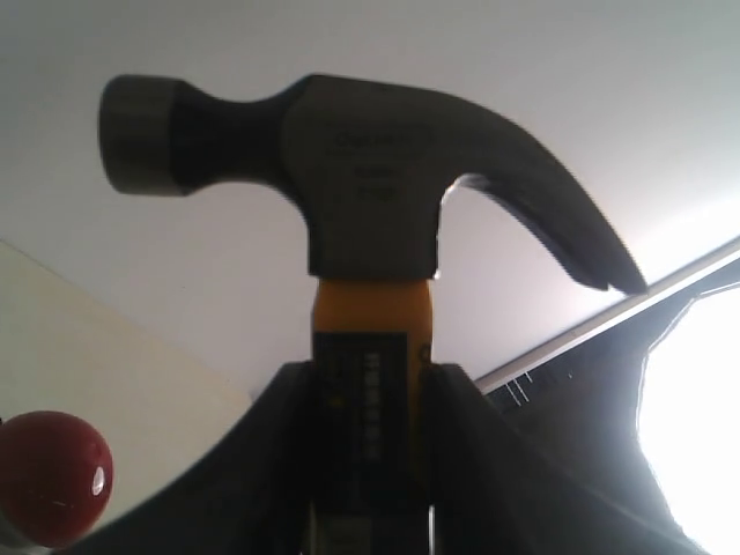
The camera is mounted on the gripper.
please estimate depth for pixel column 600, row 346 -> 2.534 m
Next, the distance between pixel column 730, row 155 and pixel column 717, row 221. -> 0.233 m
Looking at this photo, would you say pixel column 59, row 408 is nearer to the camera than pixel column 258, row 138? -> no
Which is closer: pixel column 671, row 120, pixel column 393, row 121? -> pixel column 393, row 121
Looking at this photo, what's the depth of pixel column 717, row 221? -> 1.155 m
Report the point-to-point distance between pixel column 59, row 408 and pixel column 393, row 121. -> 0.512 m
